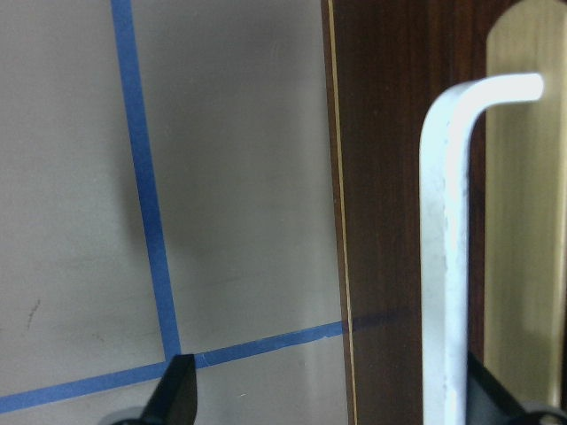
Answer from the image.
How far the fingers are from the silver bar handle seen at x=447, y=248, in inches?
The silver bar handle seen at x=447, y=248 is 2.8in away.
